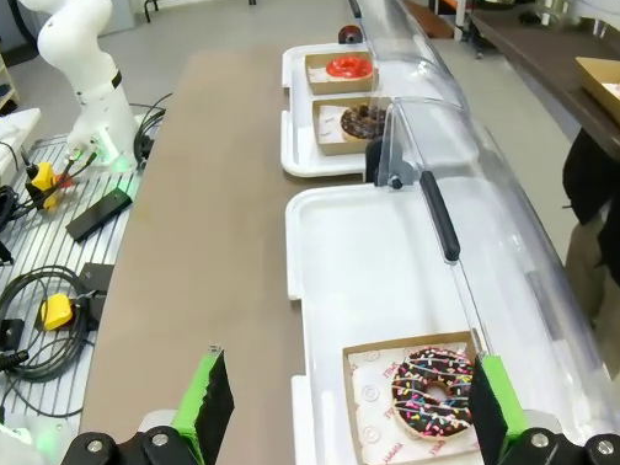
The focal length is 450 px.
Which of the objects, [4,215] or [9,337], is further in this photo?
[4,215]

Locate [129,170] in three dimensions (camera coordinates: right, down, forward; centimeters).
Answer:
(-42.2, -14.5, 98.1)

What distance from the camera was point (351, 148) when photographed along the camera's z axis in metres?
0.708

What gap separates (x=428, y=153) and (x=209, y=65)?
0.736m

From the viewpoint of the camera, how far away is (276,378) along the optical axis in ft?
1.544

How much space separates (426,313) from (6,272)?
2.750 feet

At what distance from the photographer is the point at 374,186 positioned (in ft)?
2.047

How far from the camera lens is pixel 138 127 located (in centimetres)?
101.6

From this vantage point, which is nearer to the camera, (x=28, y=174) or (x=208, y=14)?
(x=28, y=174)

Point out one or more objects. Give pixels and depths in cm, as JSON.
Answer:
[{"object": "sprinkled donut", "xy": [433, 393], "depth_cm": 40.2}]

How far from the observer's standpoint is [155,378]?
0.477 meters

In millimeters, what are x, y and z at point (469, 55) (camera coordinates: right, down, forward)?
(1095, -1236, 2807)

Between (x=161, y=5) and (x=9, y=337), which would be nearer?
(x=9, y=337)

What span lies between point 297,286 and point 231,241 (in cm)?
13.7

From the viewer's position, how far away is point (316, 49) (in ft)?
3.060

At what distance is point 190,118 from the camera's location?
0.835 metres

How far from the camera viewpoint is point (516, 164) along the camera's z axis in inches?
78.37

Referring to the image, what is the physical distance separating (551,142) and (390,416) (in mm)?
2174
